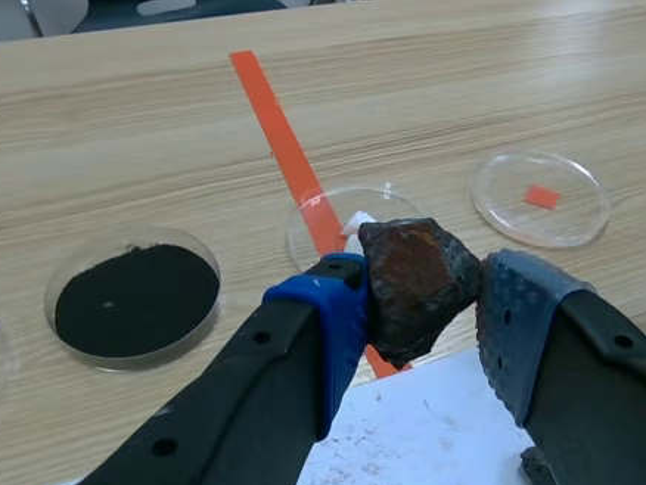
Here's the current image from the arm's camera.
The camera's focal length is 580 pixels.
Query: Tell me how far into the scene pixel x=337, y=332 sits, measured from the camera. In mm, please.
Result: Around 114 millimetres
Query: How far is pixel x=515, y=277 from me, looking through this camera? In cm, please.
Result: Around 11.2 centimetres
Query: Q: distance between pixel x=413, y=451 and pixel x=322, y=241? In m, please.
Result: Around 0.139 metres
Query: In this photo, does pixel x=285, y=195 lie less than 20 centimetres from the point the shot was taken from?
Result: No
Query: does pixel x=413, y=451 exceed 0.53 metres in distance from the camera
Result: No
